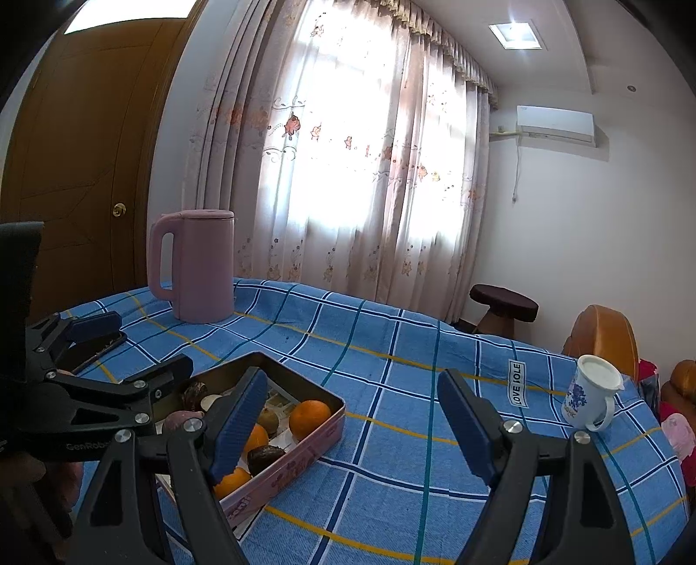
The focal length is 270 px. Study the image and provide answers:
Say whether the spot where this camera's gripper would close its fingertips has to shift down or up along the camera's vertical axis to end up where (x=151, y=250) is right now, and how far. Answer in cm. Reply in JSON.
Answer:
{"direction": "up", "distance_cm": 12.4}

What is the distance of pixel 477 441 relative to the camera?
73mm

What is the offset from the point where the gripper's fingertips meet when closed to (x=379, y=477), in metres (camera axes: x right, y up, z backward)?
(0.027, -0.139, -0.090)

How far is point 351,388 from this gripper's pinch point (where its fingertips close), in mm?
245

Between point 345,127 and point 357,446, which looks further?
point 345,127

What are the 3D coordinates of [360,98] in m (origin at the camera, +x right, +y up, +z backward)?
(0.051, 1.089, -1.143)

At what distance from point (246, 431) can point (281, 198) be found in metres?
1.159

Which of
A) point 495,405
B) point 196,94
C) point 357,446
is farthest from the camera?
point 196,94

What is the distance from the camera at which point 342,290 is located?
1.518 meters

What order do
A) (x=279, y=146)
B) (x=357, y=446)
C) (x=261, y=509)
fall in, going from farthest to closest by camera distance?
(x=279, y=146)
(x=357, y=446)
(x=261, y=509)

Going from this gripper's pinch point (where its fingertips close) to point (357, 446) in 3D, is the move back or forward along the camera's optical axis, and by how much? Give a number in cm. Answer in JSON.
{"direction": "forward", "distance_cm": 12.7}

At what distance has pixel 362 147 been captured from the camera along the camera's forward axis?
1269mm

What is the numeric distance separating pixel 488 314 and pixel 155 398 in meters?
2.203

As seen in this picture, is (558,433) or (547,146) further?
(547,146)

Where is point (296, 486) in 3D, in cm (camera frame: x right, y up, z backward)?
(-5.0, -17.2, -19.8)

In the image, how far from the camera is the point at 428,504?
18.8 centimetres

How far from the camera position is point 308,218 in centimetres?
127.4

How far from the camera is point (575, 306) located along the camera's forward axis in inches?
67.27

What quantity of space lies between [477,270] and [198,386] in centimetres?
261.8

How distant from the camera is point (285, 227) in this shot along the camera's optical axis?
3.780ft

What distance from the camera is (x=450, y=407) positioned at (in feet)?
0.319

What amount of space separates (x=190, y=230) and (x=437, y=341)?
0.484 meters

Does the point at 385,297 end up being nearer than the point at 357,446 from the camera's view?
No

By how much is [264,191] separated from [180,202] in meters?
0.372

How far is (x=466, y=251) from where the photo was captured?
2.275 metres

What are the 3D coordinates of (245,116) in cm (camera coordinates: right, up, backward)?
(-44.7, 77.2, -86.9)

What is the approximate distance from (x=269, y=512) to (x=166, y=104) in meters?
1.320
